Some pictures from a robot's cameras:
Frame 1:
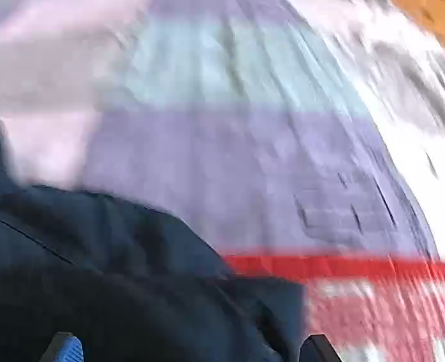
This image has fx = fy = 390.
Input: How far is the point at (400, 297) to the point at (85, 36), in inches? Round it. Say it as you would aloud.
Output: Twenty-four inches.
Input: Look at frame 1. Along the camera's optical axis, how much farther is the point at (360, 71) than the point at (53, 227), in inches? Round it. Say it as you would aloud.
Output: Twelve inches.
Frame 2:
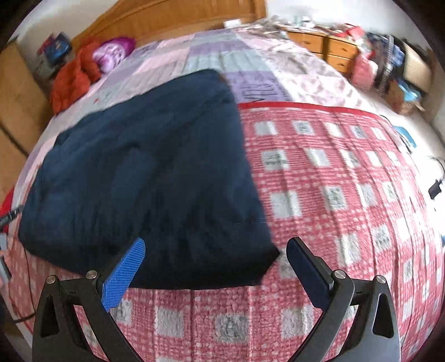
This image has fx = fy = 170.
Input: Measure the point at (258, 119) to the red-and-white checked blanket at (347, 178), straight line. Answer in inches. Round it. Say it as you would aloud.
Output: Eight inches.
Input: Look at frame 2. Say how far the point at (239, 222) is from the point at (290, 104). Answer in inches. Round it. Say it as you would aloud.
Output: Twelve inches.
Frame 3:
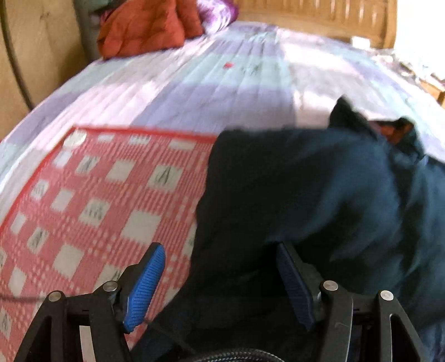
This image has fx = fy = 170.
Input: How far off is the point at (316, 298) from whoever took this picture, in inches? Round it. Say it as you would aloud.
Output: Two inches.
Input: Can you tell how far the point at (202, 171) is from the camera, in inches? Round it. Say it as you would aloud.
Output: Nine inches.
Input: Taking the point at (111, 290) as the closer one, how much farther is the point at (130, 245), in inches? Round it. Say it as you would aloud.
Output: Four inches.
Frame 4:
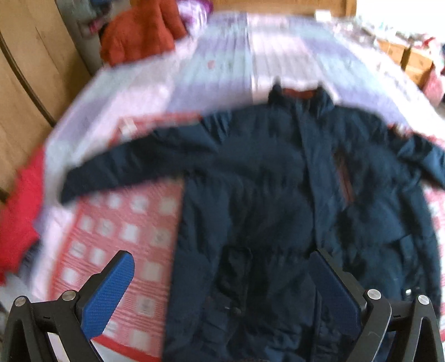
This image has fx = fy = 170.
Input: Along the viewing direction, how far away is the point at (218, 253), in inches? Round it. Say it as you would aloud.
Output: Twelve inches.
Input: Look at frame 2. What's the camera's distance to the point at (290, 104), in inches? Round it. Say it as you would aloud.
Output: Thirteen inches.
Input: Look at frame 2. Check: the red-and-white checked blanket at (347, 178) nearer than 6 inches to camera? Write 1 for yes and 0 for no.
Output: 0
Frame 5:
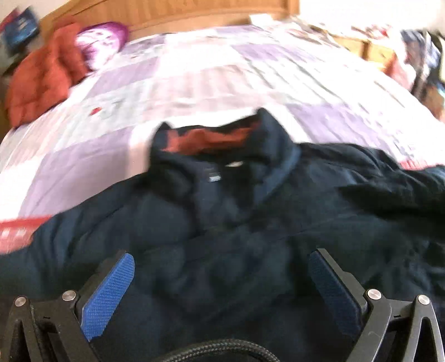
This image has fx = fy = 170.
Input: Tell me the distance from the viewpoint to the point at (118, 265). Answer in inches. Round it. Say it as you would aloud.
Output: Three inches.
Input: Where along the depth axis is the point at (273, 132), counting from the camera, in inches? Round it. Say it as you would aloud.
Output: Nine inches.
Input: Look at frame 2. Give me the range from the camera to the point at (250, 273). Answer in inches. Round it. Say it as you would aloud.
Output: Seven inches.
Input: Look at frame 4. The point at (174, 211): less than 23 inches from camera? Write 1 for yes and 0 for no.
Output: 1
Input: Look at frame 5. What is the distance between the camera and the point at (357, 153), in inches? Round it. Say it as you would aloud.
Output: Nine inches.
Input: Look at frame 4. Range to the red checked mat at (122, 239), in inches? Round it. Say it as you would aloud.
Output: Fourteen inches.
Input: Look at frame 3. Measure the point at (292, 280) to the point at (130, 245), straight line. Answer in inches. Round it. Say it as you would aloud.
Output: Six inches.
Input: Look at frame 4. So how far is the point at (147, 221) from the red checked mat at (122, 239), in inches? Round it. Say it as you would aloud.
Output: Three inches.
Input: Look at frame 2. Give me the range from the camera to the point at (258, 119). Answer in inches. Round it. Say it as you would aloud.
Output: Twelve inches.
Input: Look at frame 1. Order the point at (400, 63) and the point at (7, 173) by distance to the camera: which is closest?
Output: The point at (7, 173).
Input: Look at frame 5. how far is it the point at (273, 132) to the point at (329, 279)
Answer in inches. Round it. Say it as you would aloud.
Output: Eight inches.
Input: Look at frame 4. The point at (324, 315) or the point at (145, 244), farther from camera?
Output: The point at (145, 244).
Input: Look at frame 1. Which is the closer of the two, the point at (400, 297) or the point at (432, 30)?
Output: The point at (400, 297).
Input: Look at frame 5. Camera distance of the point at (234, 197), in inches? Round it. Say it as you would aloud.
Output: Eight inches.
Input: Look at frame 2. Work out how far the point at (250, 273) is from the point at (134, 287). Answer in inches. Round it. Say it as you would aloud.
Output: Six inches.
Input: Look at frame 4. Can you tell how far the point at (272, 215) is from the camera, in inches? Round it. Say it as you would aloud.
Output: Thirteen inches.
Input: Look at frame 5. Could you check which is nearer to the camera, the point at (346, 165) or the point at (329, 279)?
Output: The point at (329, 279).
